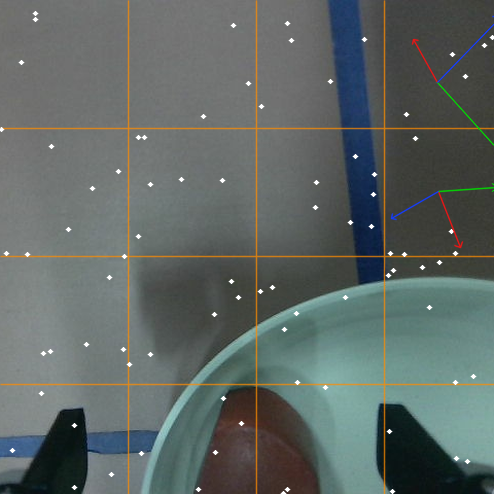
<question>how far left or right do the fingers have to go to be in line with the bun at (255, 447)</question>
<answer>Measured left/right from the fingertips, the bun at (255, 447) sits 8 millimetres to the right.</answer>
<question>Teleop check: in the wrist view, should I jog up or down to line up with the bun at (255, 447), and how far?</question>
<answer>In the wrist camera image, the vertical offset of the bun at (255, 447) from the gripper's pointing line is 4 millimetres down.</answer>
